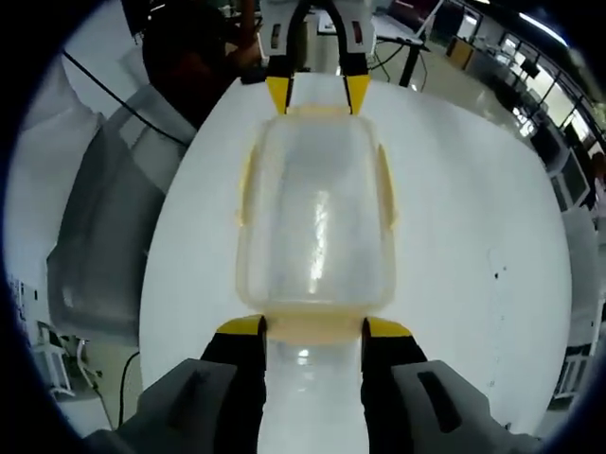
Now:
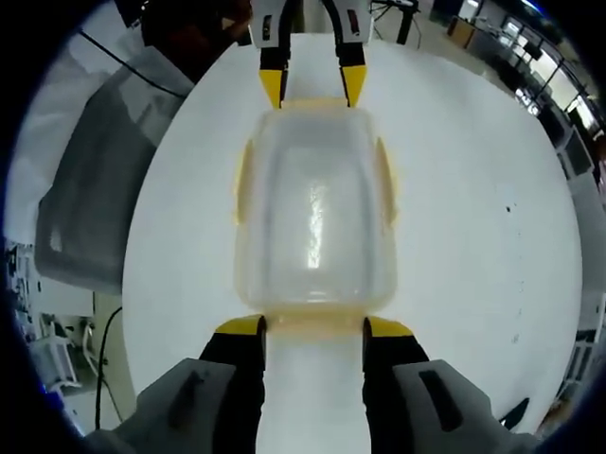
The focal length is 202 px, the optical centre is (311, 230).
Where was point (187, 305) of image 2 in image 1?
hidden
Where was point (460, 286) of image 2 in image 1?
[440, 353]
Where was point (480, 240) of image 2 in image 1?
[464, 312]
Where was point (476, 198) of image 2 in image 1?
[466, 272]
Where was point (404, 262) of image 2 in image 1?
hidden
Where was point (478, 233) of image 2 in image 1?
[463, 306]
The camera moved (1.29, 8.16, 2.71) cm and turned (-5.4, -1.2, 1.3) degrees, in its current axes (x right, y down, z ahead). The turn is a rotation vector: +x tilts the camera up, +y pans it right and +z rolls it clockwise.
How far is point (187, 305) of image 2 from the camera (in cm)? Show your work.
In image 1: hidden, so can't triangulate
Depth by eye ~ 18.5 cm
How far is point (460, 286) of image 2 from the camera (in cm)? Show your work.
In image 1: (440, 353)
Lens distortion: too large to triangulate
Depth by eye ~ 18.0 cm
